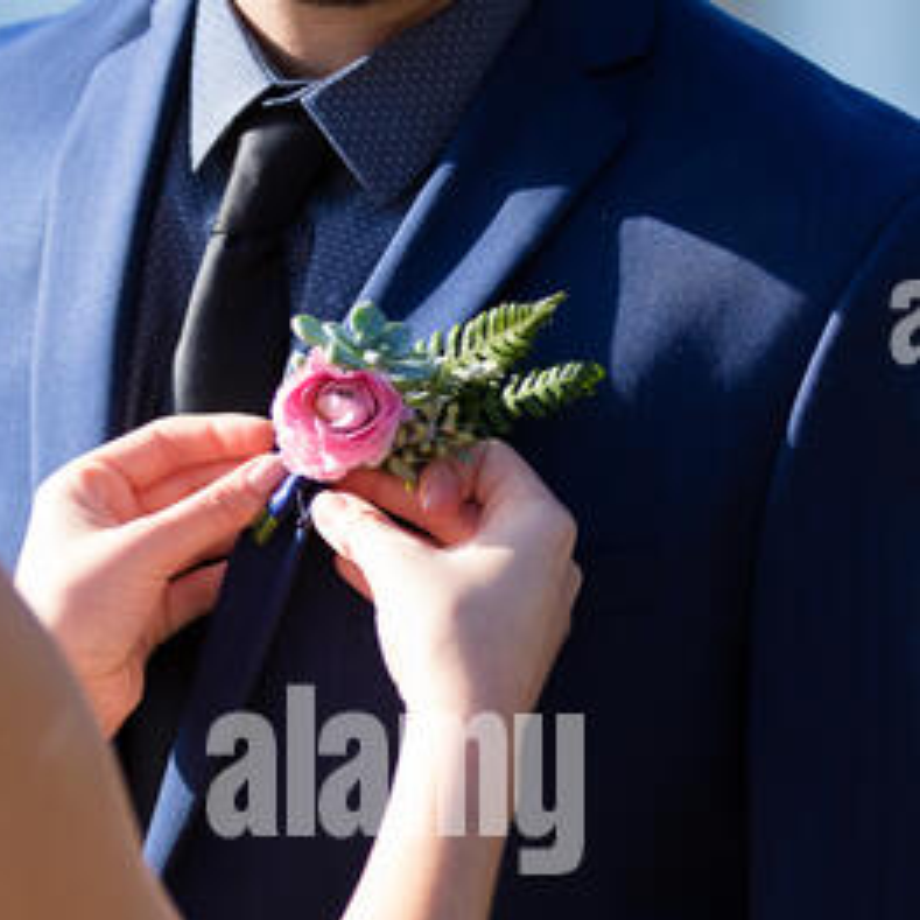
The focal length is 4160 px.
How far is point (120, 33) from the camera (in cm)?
165.8
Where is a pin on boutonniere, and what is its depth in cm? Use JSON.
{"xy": [411, 393], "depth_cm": 147.0}
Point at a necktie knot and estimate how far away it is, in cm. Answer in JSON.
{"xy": [271, 173], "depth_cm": 155.3}
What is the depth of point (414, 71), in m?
1.544
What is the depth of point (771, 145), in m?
1.521
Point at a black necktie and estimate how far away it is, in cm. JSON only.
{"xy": [229, 369], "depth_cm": 154.9}
